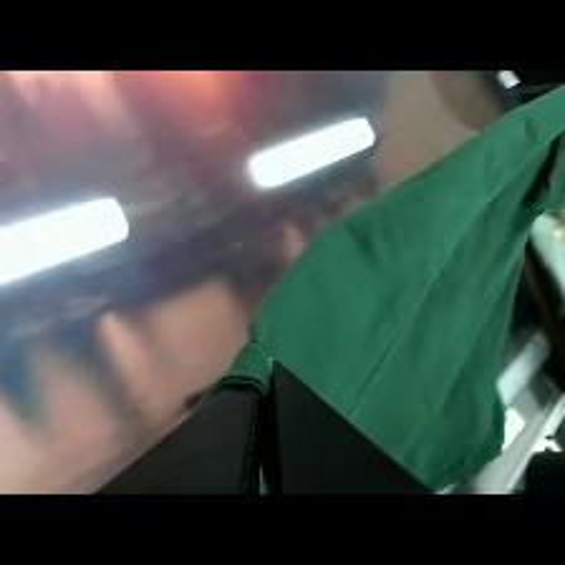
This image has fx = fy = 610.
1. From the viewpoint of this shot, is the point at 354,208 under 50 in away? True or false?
True
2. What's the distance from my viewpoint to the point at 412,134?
33.3 in
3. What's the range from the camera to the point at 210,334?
22.0 in
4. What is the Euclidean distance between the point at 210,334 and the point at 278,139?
9.8 in
